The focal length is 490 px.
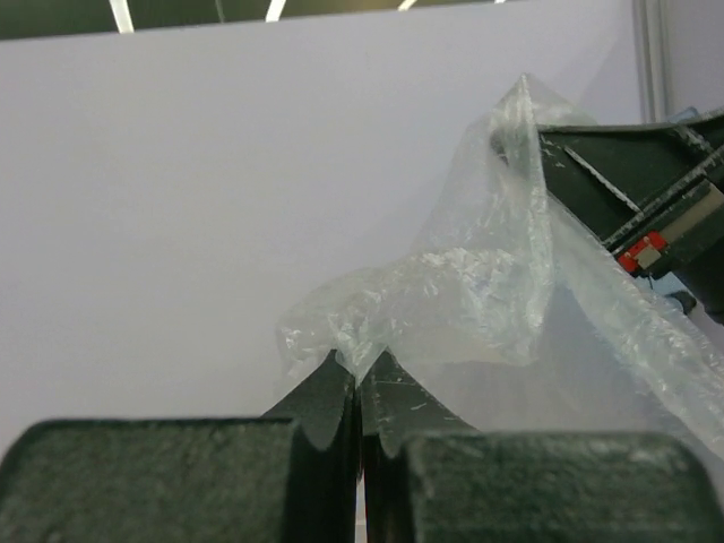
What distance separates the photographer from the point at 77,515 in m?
0.030

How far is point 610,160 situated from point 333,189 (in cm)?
45.2

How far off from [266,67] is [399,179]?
22.6cm

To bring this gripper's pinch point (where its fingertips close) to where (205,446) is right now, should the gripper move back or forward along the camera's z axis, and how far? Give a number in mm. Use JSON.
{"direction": "back", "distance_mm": 116}

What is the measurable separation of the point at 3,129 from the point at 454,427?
2.055 feet

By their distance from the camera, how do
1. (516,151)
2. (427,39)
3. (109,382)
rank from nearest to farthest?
1. (516,151)
2. (109,382)
3. (427,39)

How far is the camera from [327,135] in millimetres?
640

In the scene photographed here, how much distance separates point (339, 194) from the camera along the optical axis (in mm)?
656

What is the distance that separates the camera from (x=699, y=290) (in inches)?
8.91

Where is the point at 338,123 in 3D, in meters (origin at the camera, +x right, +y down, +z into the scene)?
(-0.031, -0.194, 0.643)

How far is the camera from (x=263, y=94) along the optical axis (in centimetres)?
60.7

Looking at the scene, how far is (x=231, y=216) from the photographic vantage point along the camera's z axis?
613 millimetres

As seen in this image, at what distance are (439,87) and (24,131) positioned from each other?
51.3 cm

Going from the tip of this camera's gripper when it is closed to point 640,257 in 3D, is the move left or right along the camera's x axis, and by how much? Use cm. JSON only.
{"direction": "right", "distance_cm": 12.1}

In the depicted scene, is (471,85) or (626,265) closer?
(626,265)

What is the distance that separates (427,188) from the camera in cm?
69.6

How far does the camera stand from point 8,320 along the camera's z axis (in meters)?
0.547

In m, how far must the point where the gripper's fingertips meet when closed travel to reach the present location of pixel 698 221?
0.158

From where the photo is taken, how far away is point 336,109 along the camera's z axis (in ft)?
2.097

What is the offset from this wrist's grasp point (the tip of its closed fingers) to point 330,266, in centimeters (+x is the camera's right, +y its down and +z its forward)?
(-4.2, -2.6, 51.7)

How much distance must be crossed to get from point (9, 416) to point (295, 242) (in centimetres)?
39.1

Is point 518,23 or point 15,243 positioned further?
point 518,23

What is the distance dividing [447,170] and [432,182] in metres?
0.029

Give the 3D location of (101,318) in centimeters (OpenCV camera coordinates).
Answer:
(-31.1, 5.6, 57.9)

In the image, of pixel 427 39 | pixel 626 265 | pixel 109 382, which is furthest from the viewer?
pixel 427 39

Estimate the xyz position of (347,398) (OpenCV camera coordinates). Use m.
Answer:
(-0.003, 0.023, 0.090)

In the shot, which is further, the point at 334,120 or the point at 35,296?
the point at 334,120
